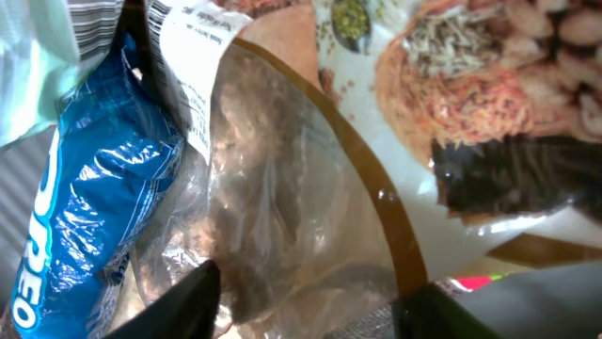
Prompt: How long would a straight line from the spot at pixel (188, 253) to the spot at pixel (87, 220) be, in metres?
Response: 0.034 m

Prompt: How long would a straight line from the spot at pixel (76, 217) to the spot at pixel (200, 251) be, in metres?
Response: 0.041 m

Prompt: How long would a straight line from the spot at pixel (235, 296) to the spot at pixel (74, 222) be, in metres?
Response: 0.058 m

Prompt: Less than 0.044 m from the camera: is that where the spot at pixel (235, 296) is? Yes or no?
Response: no

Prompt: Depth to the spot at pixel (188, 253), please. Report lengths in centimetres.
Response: 10.3 cm

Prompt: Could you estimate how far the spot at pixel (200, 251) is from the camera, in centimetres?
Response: 10.1 cm

